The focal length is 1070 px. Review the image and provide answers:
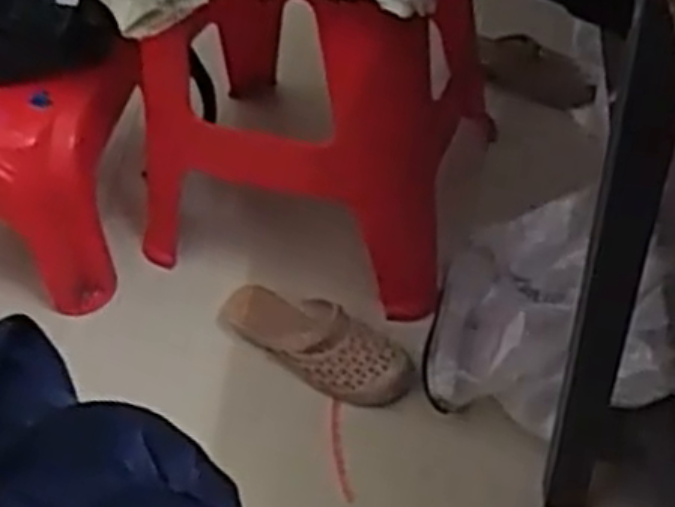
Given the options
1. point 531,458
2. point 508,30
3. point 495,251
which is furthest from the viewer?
point 508,30

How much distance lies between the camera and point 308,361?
1170 mm

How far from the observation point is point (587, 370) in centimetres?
103.6

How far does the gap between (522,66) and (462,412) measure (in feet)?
1.901

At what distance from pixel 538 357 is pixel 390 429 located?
0.181 m

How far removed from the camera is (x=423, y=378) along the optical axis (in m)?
1.137

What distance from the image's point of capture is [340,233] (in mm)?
1355

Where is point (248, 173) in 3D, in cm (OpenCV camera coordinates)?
(-9.8, -8.8, 117.3)

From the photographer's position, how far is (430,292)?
1.298 m

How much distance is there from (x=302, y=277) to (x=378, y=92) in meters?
0.274

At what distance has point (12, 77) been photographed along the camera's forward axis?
1.224 metres

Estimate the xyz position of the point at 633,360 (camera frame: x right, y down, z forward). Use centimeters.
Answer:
(27.9, 10.0, 100.5)

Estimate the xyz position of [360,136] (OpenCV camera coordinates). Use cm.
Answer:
(2.6, -13.3, 120.6)

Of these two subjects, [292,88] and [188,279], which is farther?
[292,88]

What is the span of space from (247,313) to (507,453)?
0.329m

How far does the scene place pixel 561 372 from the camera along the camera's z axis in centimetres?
106.8

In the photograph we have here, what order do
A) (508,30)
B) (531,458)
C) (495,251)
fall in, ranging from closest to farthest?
1. (531,458)
2. (495,251)
3. (508,30)

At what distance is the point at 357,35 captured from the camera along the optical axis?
1.073 m

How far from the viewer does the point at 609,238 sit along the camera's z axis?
1.048 metres

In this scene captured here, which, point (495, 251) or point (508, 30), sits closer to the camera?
point (495, 251)

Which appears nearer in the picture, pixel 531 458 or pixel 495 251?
pixel 531 458

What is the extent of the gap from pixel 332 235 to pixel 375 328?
166 millimetres

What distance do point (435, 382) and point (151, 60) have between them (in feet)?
1.659
